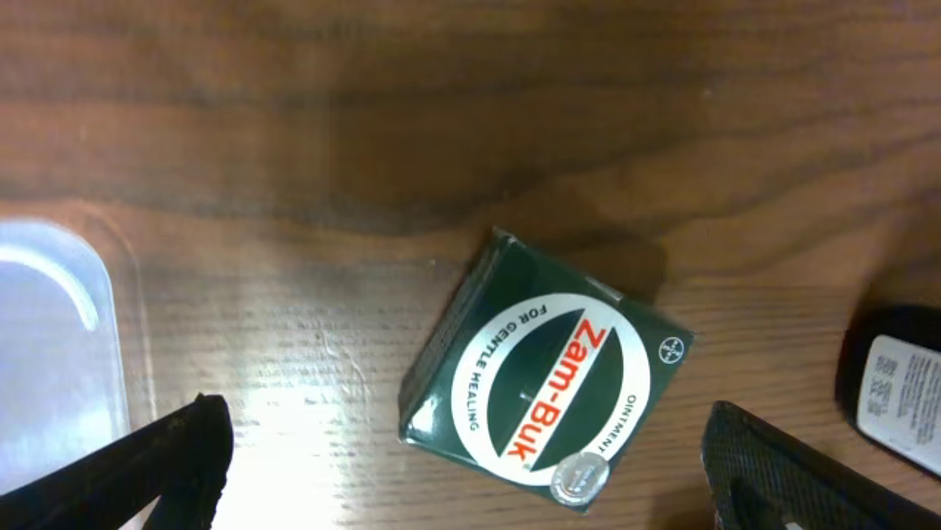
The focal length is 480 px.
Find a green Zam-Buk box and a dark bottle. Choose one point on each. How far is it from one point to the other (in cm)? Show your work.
Green Zam-Buk box: pixel (544, 361), depth: about 12.6 cm
Dark bottle: pixel (893, 386), depth: about 15.3 cm
Difference in the image plane: about 11.8 cm
Depth difference = 15.3 - 12.6 = 2.7 cm
Distance = sqrt(difference in the image plane^2 + depth difference^2) = sqrt(11.8^2 + 2.7^2) = 12.1 cm
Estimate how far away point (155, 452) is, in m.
0.076
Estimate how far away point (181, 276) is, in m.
0.132
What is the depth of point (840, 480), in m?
0.062
